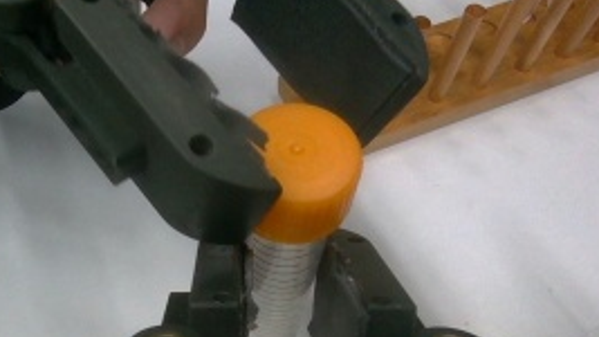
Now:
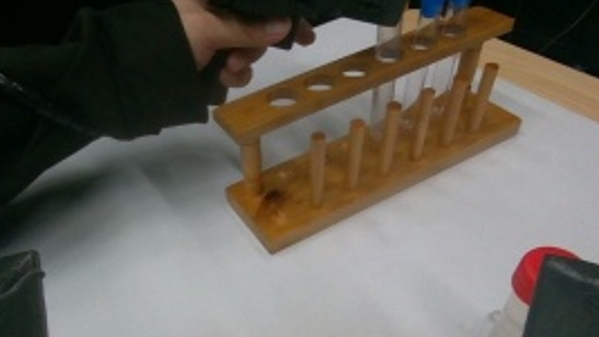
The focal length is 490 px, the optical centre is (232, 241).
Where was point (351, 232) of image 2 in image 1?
[427, 152]
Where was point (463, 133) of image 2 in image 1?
[591, 41]
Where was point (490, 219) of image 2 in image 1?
out of view
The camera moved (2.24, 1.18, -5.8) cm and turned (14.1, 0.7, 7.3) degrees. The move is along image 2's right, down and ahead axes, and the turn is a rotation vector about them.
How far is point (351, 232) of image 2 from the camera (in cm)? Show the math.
Same point in image 1: (427, 152)
Lens distortion: small
With the camera's turn undone = (427, 152) rotated by (-14.1, -0.7, -7.3) degrees = (411, 250)
Parallax in x = 411 − 351 = 60 px
Pixels from centre = 411 − 232 = 179 px
Depth = (focal length × move right − pixels from centre × move ahead) / parallax = (490 × 2.24 − 179 × (-5.8)) / 60 = (1097.6 − (-1038.2)) / 60 = 2135.8 / 60 = 35.6 cm
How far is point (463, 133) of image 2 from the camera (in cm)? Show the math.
Same point in image 1: (591, 41)
Lens distortion: small
With the camera's turn undone = (591, 41) rotated by (-14.1, -0.7, -7.3) degrees = (537, 133)
Parallax in x = 537 − 463 = 74 px
Pixels from centre = 537 − 232 = 305 px
Depth = (focal length × move right − pixels from centre × move ahead) / parallax = (490 × 2.24 − 305 × (-5.8)) / 74 = (1097.6 − (-1769)) / 74 = 2866.6 / 74 = 38.7 cm
